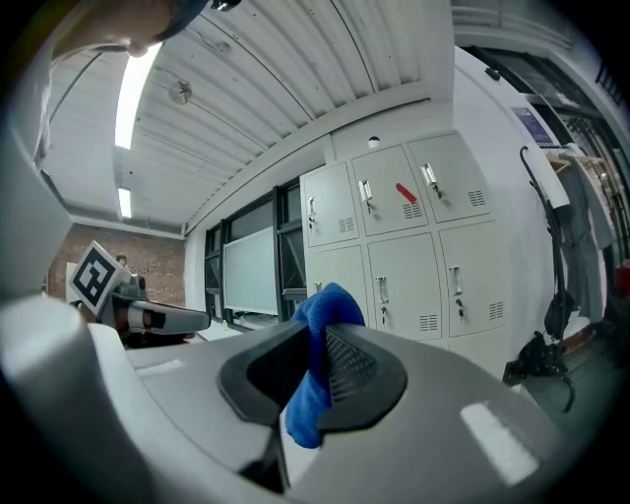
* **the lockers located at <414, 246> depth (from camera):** 1.7 feet
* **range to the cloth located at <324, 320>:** 0.3 feet
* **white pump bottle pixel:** not in frame
